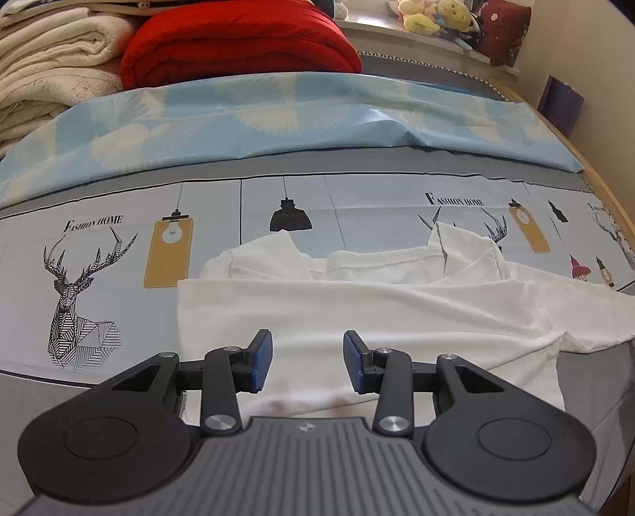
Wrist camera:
### camera to the surface at 223,312 distance pls
Measure in centimetres.
32.3

### Check if the surface at 183,119 is closer to camera than the surface at 530,124.
Yes.

### Distance from the surface at 183,119 to the surface at 303,465 (centimetres)?
63.3

### What is the direct line distance between the surface at 223,312 and the surface at 385,76 (centimetres)?
93.9

### Tell me how far into the scene the surface at 303,465 sits, measured from the camera. Measure in centimetres.
4.9

### How far is the surface at 530,124 to the surface at 102,215 (centimetres)?
121.7

### Looking at this photo, what's the depth of the surface at 102,215 (centimetres)?
39.4

